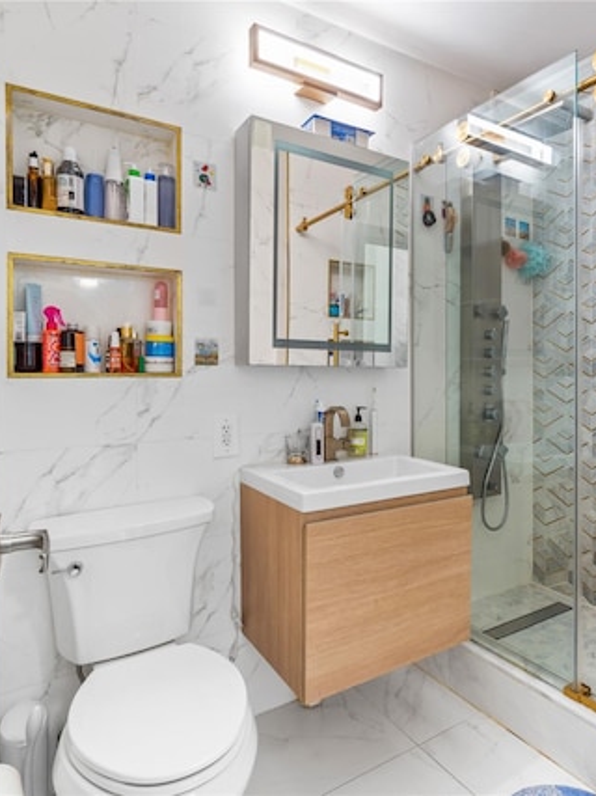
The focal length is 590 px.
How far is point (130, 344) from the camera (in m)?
1.787
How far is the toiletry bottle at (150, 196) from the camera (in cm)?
180.1
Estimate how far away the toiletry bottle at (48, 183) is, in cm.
165.3
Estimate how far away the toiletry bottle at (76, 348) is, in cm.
169.4
